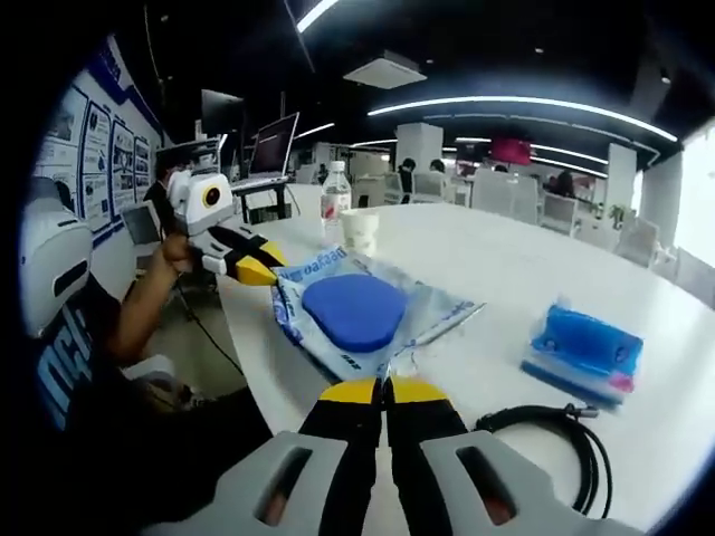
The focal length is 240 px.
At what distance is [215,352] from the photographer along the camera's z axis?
1107mm

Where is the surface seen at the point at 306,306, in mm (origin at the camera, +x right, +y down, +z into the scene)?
(-64, 30, 198)

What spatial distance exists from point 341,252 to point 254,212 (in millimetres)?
1911

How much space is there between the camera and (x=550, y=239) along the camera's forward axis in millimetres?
702

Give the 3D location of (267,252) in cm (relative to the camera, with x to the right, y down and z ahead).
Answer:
(-12.9, -2.1, 24.8)

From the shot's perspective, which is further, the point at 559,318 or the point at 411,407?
the point at 559,318

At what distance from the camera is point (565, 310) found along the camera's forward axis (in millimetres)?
182

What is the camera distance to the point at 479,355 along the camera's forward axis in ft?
0.706

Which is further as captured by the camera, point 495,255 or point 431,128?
point 431,128

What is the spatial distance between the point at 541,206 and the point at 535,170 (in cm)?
240.3

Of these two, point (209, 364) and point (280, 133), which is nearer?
point (280, 133)

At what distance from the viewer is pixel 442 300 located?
0.601 feet

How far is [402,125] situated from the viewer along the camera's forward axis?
4376 millimetres

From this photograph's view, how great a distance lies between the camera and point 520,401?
6.18 inches

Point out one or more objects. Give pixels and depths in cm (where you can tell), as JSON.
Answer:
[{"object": "white table", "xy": [503, 268], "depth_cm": 42.6}, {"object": "blue tissue pack", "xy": [582, 351]}, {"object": "bottle", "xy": [331, 210], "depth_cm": 43.9}, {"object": "bag", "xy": [349, 315], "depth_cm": 18.0}, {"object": "coiled black cable", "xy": [551, 446]}]

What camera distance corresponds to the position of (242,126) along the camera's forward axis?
1.204m

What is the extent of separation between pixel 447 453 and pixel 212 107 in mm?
1890

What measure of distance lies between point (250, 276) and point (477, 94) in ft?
14.907
